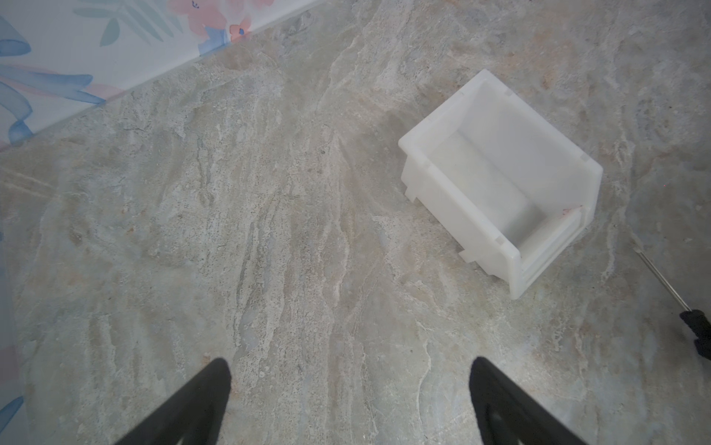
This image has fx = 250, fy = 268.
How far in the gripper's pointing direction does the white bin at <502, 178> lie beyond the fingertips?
22.7 centimetres

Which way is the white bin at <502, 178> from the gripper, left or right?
Right

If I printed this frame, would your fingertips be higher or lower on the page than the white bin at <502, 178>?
Lower

